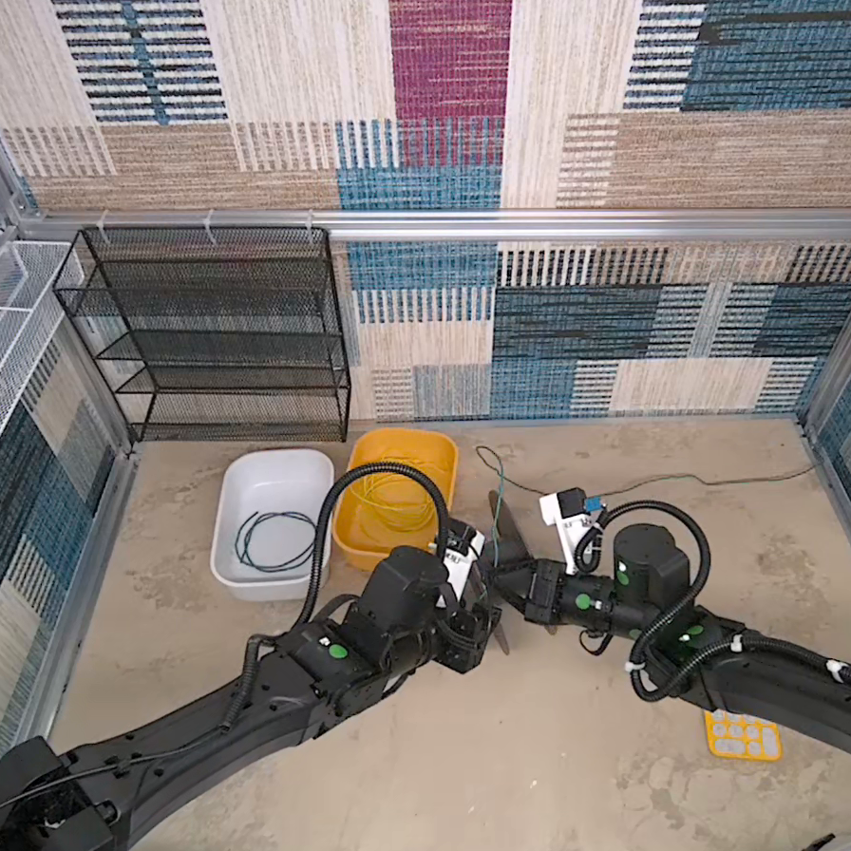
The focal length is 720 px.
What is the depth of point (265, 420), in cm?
125.3
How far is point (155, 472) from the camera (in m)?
1.188
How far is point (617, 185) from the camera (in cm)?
96.5
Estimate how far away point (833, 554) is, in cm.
107.8
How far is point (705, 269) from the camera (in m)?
1.074
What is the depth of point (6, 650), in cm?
92.4
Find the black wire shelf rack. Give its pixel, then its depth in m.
(203, 331), 1.123 m
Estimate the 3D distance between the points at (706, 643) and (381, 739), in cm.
42.8
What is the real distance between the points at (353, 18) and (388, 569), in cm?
61.5
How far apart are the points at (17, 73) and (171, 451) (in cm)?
56.7
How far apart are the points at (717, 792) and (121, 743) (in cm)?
68.2
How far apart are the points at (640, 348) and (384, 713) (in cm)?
71.1
